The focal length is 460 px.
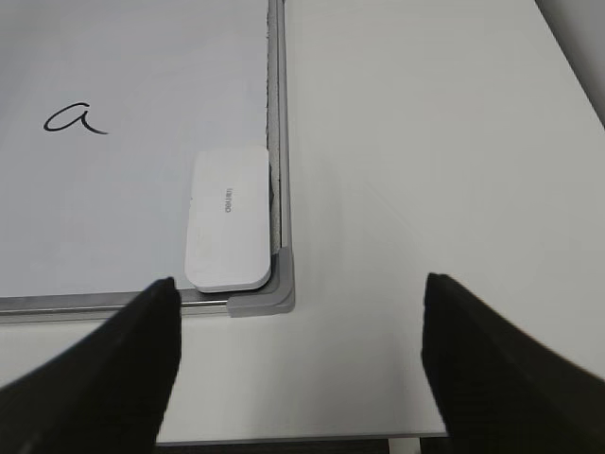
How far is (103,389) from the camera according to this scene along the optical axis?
75 mm

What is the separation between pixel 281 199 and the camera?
0.389 metres

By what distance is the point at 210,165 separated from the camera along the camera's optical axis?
0.389 meters

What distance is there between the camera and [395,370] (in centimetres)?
31.4

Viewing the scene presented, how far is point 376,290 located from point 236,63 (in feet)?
0.965

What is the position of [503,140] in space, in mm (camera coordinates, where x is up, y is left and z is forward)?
(64, -182, 427)

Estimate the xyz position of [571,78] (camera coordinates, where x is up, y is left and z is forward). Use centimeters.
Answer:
(13.3, -26.8, 47.1)

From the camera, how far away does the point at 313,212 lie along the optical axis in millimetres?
390

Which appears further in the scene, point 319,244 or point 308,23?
point 308,23

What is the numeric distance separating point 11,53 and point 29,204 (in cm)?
23.2

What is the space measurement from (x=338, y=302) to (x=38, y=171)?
11.69 inches

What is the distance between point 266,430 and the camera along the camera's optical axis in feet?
0.975

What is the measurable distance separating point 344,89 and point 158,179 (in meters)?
0.206

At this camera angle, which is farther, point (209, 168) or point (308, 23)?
point (308, 23)

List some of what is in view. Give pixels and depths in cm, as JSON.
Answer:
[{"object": "white bench", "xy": [417, 188], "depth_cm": 40.0}]

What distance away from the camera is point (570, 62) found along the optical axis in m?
0.510

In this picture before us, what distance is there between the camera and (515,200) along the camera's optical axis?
0.388m

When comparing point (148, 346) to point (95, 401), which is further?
point (148, 346)
